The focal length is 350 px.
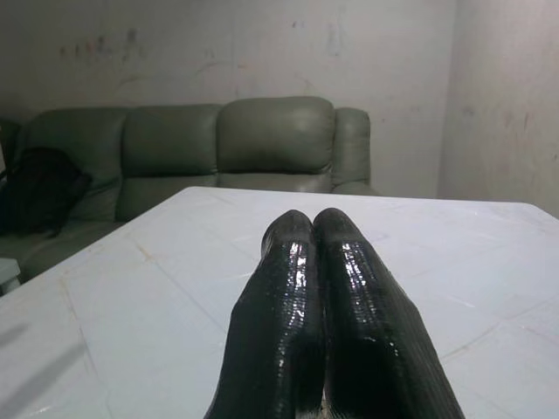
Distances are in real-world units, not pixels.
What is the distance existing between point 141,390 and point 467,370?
255mm

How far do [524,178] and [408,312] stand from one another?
1.053m

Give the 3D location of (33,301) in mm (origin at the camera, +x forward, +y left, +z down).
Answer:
(386, 267, 107)

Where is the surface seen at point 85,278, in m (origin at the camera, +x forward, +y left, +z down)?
(0.436, 0.239, 0.092)

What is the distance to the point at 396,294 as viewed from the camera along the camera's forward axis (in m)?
0.067

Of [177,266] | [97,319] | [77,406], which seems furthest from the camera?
[177,266]

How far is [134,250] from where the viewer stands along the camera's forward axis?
51.2cm

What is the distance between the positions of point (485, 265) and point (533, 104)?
2.162 feet

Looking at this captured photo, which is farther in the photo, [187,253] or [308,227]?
[187,253]

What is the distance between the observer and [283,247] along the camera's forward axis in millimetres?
76

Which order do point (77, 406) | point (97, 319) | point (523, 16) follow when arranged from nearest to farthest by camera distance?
point (77, 406), point (97, 319), point (523, 16)

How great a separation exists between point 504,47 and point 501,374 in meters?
1.075

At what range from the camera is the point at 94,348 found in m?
0.313

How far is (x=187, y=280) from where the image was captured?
1.406 ft

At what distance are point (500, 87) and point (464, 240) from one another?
75.6cm

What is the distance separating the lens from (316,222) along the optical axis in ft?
0.324

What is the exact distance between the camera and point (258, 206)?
2.413 feet

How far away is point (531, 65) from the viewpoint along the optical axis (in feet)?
2.961

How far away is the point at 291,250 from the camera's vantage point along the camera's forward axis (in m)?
0.074

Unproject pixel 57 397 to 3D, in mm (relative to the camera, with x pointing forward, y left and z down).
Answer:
(263, 165, 144)

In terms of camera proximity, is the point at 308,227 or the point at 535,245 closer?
the point at 308,227

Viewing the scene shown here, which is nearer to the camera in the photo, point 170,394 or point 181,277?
point 170,394

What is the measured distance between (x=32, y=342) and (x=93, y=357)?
68 millimetres
